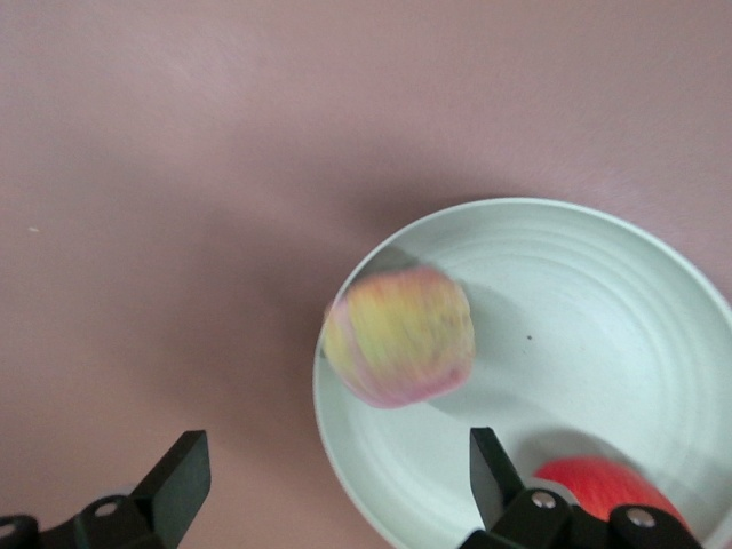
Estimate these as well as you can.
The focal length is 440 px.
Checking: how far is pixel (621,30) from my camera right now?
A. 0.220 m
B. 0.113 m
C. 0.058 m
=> A
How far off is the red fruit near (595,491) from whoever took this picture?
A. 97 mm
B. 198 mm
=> B
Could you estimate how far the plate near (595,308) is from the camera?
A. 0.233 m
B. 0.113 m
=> A
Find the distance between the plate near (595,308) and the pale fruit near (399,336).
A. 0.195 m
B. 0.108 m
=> B
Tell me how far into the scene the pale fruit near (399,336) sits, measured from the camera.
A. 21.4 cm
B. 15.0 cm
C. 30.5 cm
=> A
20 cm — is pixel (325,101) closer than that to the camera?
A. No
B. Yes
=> A
